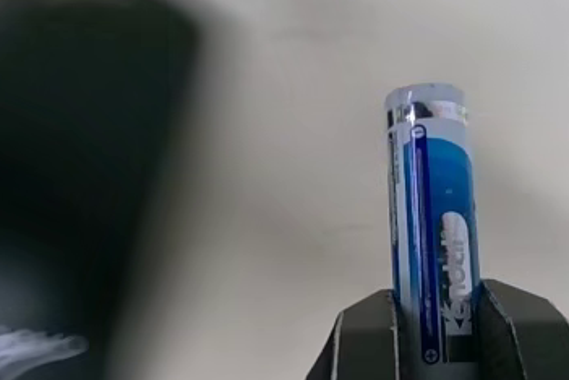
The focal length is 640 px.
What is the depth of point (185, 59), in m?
0.147
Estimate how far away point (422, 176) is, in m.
0.094
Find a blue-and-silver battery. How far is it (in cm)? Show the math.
Pixel: (430, 161)
Edges: (391, 242), (475, 238)
Span in the image = √((475 − 391)² + (242 − 238)²) = 84 px
Real span ≈ 1.3 cm
Depth = focal length × real span / span in the image = 640 × 1.3 / 84 = 9.9 cm
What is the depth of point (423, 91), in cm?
9.7
